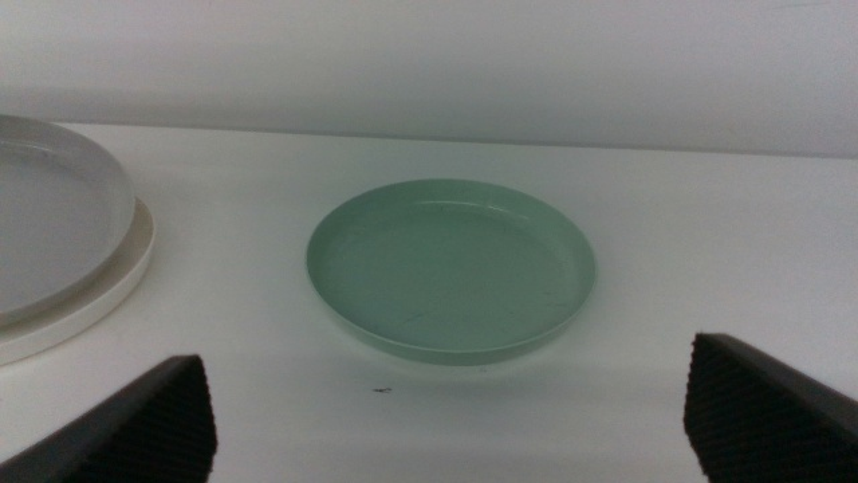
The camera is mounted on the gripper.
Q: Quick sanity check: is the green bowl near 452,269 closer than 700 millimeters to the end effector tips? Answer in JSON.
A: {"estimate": true}
